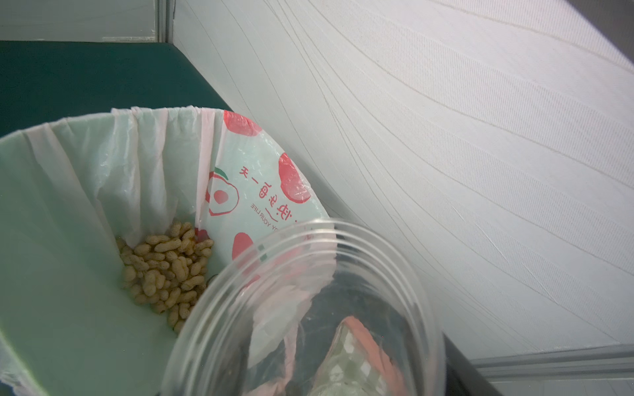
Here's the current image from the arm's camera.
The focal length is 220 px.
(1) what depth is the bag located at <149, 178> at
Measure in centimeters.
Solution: roughly 23.2 cm
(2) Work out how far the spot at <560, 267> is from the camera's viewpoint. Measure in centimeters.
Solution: roughly 38.6 cm
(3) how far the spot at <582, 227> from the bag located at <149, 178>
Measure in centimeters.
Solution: roughly 60.0 cm
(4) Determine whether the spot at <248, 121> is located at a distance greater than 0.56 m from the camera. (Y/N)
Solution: N
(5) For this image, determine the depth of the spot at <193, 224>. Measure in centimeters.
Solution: roughly 32.9 cm
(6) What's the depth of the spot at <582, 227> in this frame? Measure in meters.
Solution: roughly 0.345 m
